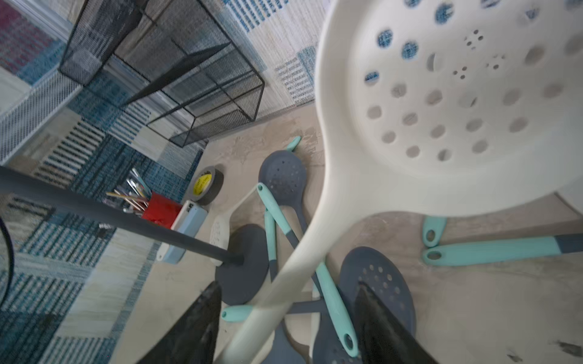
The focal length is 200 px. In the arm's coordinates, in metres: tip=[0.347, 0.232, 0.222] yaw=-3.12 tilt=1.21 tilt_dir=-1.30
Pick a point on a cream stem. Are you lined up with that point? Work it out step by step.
Cream stem: at (303, 261)
Spot straight below the gripper: (289, 296)
Offset right in the image ≈ 0.016 m
Offset up in the image ≈ 0.008 m
Image right, in the arm's axes = (cos(yaw), sin(yaw)) = (cos(-3.12), sin(-3.12)) = (-1.000, -0.022)
Image up, in the arm's axes = (-sin(yaw), cos(yaw)) = (0.022, -1.000)
Move = offset right × image right + offset up × image up = 0.016 × (-1.000, -0.022) + 0.008 × (0.022, -1.000) = (-0.016, -0.008) m
Goal = tip + move = (0.347, 0.232) + (-0.016, -0.008) = (0.331, 0.224) m
Distance to move = √((-0.016)² + (-0.008)²) = 0.018 m
Lined up (within 0.02 m)? 0.018 < 0.02, so yes
